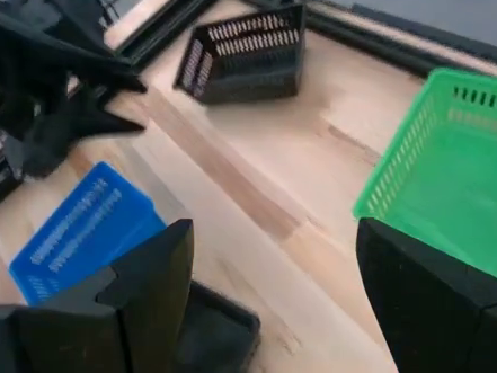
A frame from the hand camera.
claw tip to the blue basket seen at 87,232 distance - 15.7 inches
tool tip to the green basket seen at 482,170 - 11.5 inches
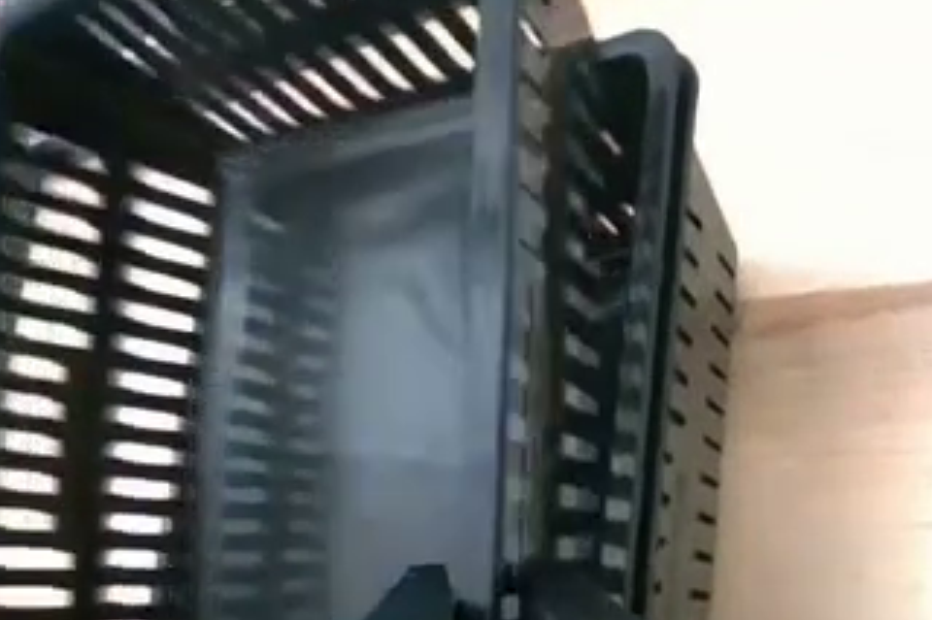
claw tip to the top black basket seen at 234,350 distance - 4.2 inches
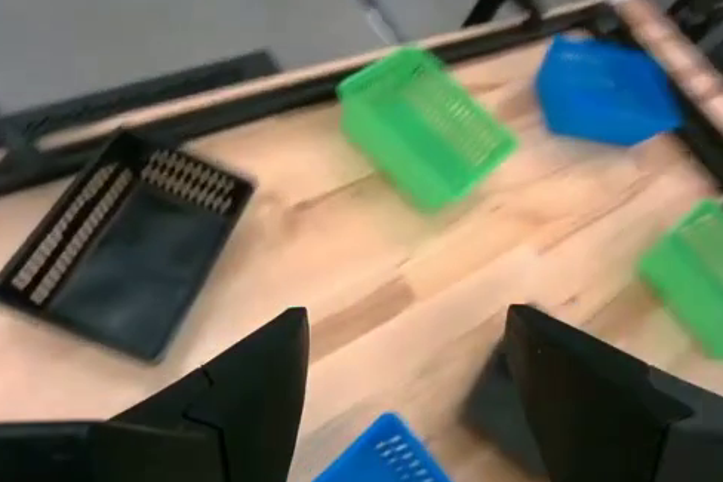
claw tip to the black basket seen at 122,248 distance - 13.0 inches
